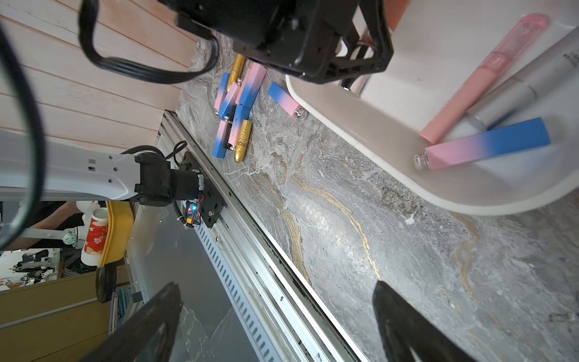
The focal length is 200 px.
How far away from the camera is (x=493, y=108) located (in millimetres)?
159

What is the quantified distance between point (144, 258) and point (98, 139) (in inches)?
14.62

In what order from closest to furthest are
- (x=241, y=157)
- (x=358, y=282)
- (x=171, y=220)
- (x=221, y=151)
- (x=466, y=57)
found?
(x=466, y=57)
(x=358, y=282)
(x=241, y=157)
(x=221, y=151)
(x=171, y=220)

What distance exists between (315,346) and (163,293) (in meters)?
0.26

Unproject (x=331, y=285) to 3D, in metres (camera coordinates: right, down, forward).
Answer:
(0.067, 0.127, 0.257)

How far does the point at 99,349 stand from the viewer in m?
0.06

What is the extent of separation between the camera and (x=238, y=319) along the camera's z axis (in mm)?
361

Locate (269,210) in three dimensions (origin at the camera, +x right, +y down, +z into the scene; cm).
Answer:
(-1.6, 4.8, 33.5)

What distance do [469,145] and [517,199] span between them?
0.06m

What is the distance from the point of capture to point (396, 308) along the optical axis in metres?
0.08

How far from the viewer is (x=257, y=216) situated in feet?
1.16

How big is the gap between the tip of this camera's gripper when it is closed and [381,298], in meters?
0.04

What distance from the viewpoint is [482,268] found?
173mm

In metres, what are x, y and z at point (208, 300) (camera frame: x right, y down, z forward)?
(-0.147, 0.237, 0.422)

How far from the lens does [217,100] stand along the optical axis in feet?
1.39

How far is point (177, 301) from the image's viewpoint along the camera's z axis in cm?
9.3

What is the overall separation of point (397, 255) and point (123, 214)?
33.26 inches

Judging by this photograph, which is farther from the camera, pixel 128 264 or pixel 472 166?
pixel 128 264

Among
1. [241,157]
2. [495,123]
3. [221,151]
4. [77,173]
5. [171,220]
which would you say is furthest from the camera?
[171,220]

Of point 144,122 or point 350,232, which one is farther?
point 144,122

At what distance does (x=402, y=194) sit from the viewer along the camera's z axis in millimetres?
215

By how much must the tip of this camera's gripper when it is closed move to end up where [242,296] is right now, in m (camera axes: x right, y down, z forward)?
(-0.067, 0.144, 0.265)

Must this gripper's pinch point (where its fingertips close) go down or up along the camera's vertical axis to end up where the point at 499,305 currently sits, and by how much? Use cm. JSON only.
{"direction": "down", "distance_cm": 4.6}

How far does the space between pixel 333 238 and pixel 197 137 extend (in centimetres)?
39.7

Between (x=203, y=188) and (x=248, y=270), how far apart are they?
0.19 metres

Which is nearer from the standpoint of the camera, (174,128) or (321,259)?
(321,259)

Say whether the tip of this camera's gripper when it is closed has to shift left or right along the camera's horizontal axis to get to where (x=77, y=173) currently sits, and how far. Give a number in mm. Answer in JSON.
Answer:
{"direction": "left", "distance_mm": 259}
